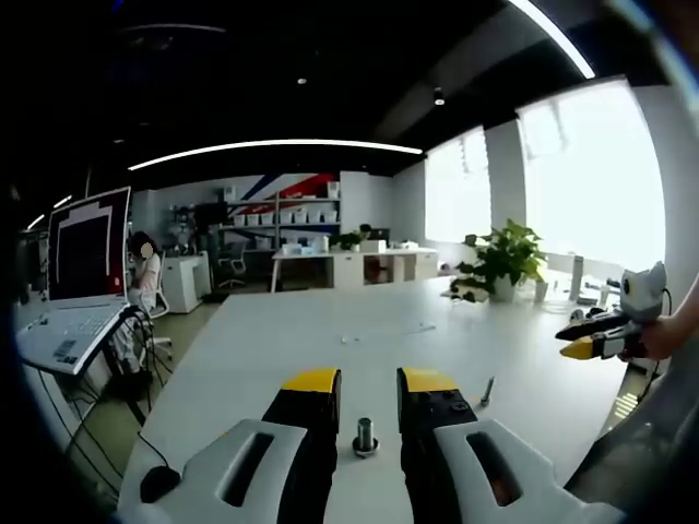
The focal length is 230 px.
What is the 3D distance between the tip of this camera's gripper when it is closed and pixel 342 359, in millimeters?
409

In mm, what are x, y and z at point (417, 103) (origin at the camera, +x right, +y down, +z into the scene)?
(718, -2214, 2487)

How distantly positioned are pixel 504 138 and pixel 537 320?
2.669 m

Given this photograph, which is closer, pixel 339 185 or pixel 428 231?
pixel 428 231

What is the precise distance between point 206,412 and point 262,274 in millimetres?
4775

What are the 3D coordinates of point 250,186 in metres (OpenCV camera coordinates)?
(-2.666, -1.911, 4.729)

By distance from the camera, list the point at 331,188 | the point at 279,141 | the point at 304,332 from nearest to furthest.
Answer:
the point at 304,332
the point at 279,141
the point at 331,188

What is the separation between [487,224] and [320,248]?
2.386 m

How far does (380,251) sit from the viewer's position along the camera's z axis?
10.383 ft

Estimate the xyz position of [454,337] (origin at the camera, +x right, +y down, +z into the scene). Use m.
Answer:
(0.249, 0.193, 0.583)

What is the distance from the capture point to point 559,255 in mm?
1769

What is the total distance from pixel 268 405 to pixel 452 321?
591mm

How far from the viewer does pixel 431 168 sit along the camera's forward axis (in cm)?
398.2

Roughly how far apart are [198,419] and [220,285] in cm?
417.2

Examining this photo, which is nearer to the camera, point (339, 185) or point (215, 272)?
point (215, 272)

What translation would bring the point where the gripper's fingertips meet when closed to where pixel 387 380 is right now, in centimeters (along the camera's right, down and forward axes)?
(4.7, 17.0, 29.0)

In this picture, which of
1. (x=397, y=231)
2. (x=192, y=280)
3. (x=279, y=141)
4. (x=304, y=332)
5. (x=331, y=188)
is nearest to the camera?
(x=304, y=332)

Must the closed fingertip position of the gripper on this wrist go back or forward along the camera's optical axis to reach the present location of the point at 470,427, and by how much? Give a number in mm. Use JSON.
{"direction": "back", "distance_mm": 68}

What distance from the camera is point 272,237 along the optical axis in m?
4.800

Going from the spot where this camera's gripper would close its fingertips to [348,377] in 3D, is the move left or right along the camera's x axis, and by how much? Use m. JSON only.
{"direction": "left", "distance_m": 0.028}

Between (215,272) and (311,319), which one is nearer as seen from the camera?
(311,319)

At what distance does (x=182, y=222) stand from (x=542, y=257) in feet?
16.081

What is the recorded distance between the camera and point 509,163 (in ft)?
7.245

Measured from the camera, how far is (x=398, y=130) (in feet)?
11.328

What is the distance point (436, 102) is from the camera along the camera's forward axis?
205.0cm

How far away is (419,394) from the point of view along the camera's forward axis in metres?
0.082

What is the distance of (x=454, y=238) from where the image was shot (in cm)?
355.6
